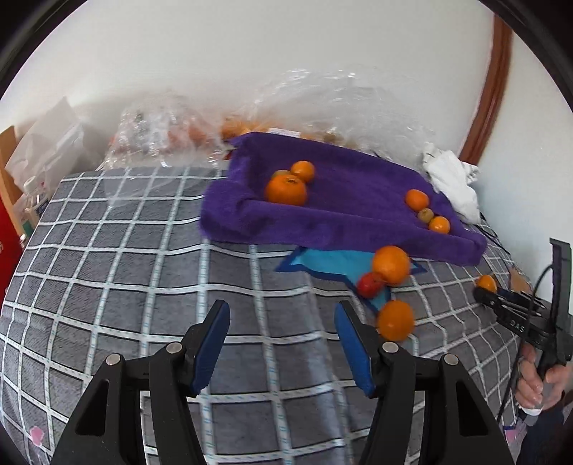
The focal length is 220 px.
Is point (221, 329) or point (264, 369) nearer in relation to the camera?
point (221, 329)

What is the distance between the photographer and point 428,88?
371 mm

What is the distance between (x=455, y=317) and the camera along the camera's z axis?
17.9 centimetres

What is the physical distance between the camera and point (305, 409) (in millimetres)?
106

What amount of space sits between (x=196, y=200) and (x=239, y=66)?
1.080 ft

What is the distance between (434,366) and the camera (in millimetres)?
62

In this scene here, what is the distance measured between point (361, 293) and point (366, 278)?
0.045ft

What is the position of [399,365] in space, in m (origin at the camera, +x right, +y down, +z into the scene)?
(0.041, 0.042, 0.062)

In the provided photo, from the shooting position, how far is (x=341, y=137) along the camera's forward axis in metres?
0.387

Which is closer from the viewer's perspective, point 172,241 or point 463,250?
point 172,241

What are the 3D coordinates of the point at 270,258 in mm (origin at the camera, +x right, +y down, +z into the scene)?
(-11, 9, 191)

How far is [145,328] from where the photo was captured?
0.403 ft

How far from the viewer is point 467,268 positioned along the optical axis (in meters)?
0.244

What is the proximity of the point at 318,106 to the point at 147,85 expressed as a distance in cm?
37.1

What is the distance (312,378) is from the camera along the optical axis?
123 millimetres

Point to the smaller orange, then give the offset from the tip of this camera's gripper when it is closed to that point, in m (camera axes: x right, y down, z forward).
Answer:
(395, 320), offset (0.085, 0.019, 0.013)

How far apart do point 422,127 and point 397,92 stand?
120 millimetres

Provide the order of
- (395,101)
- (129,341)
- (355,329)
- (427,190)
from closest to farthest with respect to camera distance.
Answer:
(355,329) < (129,341) < (427,190) < (395,101)
